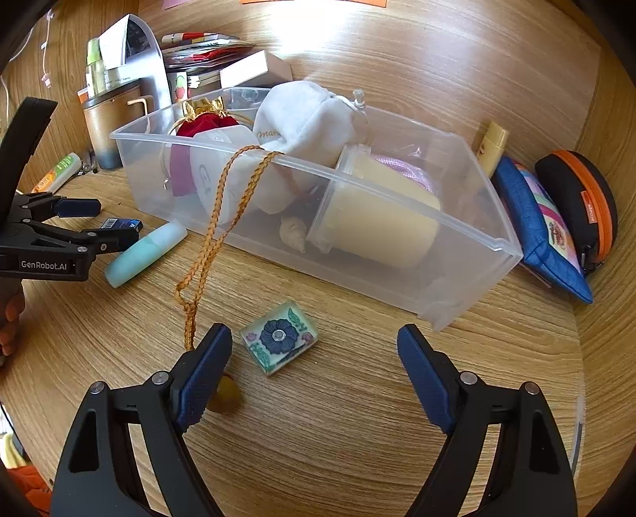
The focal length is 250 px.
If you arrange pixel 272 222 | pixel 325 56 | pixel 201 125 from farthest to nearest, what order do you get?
1. pixel 325 56
2. pixel 201 125
3. pixel 272 222

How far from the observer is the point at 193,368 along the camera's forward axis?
7.3cm

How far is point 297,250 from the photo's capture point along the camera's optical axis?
13.6 centimetres

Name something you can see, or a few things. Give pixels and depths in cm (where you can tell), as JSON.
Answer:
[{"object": "flower tile", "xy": [280, 337], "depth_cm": 11.8}, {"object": "orange braided cord", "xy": [210, 238]}]

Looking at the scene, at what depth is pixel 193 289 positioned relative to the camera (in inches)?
5.64

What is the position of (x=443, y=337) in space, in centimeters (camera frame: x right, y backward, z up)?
(8.3, -13.8, -4.7)

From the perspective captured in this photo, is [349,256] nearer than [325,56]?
Yes

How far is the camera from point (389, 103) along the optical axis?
26.6cm

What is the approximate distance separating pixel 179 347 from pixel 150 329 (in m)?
0.025

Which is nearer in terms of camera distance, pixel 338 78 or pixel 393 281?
pixel 393 281

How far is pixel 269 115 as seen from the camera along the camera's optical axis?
0.114 metres

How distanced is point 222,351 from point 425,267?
100mm

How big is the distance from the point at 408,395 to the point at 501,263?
8.3 centimetres

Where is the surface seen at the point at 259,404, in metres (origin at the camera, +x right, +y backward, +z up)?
(-0.027, -0.105, -0.069)

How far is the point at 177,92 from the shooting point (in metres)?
0.224

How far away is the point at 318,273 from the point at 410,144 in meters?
0.162

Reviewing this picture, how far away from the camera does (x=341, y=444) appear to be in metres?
0.095

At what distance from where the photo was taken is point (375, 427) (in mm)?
101
